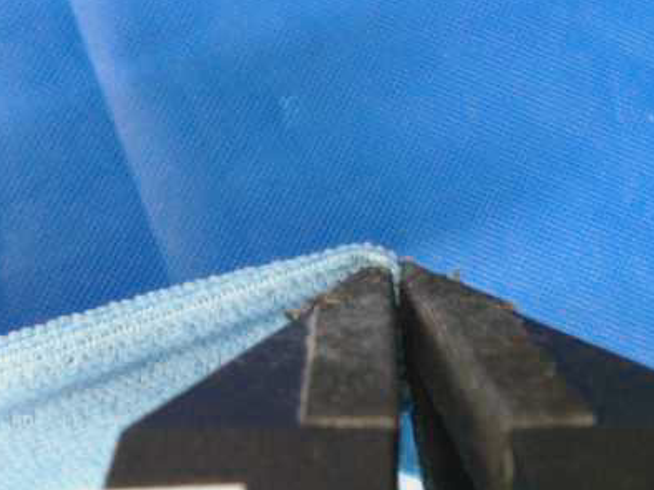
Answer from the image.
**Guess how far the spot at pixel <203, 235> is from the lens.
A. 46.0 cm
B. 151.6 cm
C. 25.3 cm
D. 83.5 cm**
C

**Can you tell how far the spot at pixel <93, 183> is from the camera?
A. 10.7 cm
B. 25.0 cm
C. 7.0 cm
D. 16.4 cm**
B

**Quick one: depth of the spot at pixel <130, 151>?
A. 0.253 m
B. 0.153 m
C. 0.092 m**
A

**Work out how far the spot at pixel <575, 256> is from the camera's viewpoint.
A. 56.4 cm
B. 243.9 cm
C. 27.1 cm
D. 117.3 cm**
C

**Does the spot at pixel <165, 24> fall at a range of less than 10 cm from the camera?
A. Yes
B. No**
B

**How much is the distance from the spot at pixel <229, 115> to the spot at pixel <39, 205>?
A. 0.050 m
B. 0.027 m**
A

